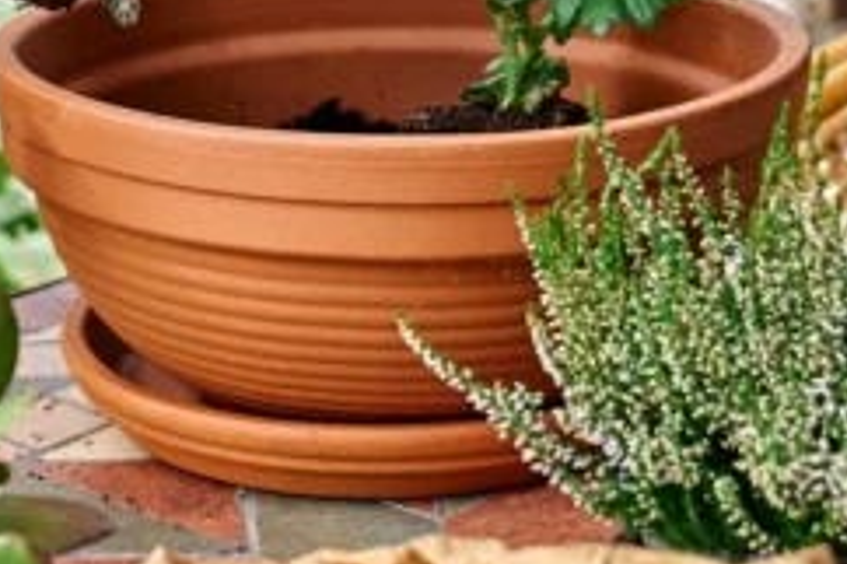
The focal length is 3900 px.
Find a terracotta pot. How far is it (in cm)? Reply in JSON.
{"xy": [337, 204], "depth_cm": 145.3}
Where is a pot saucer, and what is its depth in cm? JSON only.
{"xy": [278, 439], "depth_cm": 148.9}
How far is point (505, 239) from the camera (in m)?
1.458
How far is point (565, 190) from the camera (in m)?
1.452
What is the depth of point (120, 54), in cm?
166.7
